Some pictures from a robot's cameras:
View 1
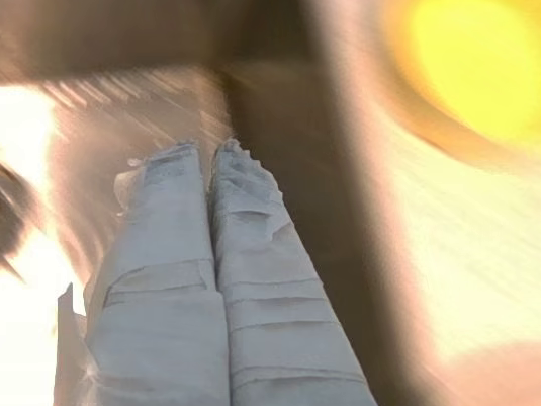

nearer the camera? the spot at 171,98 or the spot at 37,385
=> The spot at 37,385
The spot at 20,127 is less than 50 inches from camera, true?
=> Yes
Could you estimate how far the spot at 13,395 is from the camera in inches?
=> 19.6 inches
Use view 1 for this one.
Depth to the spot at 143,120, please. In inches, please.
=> 23.3 inches
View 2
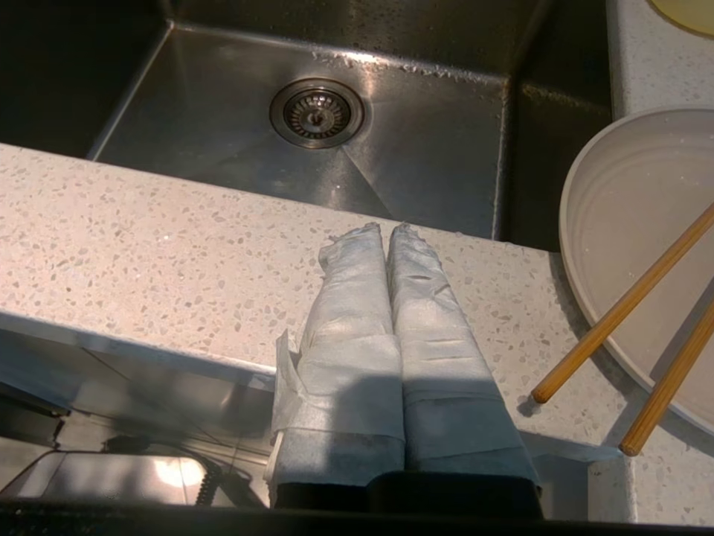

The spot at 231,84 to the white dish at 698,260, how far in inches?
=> 22.2 inches
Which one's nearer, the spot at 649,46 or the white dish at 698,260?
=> The white dish at 698,260
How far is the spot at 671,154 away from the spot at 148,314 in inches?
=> 11.9 inches
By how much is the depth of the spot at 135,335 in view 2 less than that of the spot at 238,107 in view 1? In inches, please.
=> 12.9 inches
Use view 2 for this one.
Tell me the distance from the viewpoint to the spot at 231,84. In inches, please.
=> 24.8 inches
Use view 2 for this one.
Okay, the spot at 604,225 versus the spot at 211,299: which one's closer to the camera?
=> The spot at 211,299
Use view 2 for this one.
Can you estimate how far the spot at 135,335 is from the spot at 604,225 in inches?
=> 9.6 inches
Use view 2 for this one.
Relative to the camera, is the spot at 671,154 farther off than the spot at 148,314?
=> Yes
